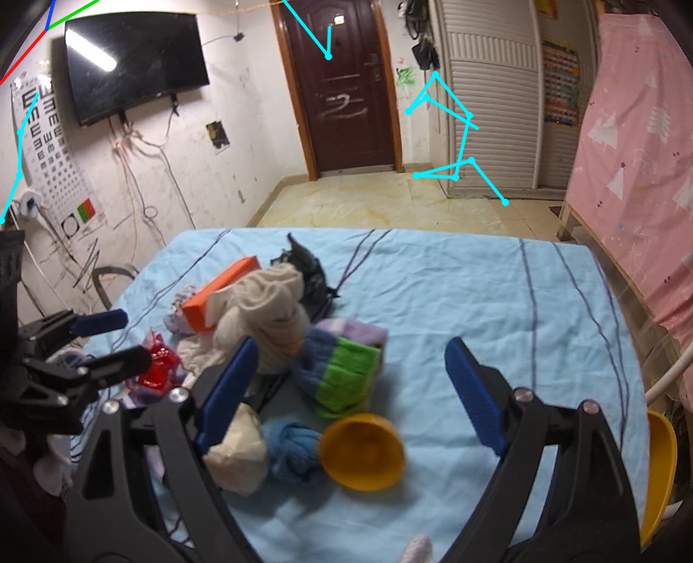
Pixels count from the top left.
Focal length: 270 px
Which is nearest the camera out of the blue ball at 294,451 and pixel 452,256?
blue ball at 294,451
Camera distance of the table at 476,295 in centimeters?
20.0
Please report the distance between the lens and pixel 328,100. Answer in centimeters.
203.7
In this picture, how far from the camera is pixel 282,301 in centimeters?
13.9
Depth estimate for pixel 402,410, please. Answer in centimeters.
14.4
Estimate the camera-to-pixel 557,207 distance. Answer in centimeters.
160.9
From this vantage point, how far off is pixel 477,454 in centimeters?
11.2
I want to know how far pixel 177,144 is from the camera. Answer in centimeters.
110.2
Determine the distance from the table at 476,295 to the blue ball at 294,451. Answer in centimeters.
17.3
